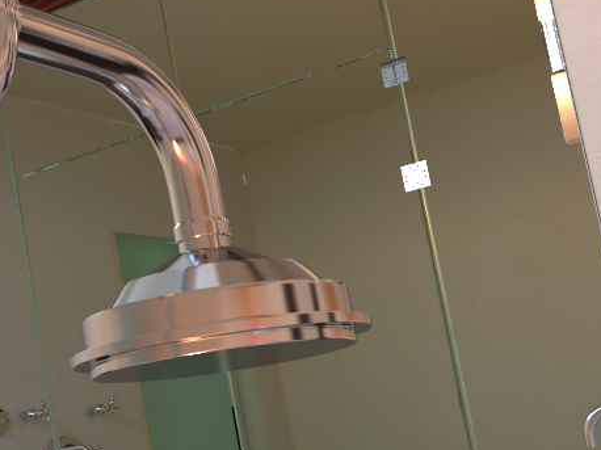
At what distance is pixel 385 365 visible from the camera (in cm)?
298

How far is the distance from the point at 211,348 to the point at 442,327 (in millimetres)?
2701

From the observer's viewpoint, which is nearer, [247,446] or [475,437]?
[475,437]

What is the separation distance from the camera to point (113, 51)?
0.26 m

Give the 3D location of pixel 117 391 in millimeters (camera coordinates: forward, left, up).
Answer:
(3439, 548, -498)

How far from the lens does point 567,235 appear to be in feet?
9.09

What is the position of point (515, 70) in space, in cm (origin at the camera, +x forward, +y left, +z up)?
(289, -52, 37)

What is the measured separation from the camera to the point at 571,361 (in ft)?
8.96

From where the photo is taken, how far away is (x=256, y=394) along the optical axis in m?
3.18

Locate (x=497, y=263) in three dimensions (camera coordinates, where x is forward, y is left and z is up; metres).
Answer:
(2.85, -0.48, -0.09)

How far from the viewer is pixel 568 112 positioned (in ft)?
6.51

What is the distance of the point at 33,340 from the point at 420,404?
1.35m

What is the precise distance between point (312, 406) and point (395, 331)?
318 mm

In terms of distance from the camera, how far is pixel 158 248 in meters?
3.40

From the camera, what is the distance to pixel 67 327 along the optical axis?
3.56m

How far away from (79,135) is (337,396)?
3.95ft

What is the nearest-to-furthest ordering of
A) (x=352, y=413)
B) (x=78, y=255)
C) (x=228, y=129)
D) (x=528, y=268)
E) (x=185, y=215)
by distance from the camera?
(x=185, y=215) < (x=528, y=268) < (x=352, y=413) < (x=228, y=129) < (x=78, y=255)

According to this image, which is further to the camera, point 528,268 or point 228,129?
point 228,129

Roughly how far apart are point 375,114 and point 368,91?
0.07m

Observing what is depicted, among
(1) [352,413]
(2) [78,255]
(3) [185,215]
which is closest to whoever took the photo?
(3) [185,215]

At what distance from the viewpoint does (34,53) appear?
0.80 ft

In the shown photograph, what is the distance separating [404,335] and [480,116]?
577 mm
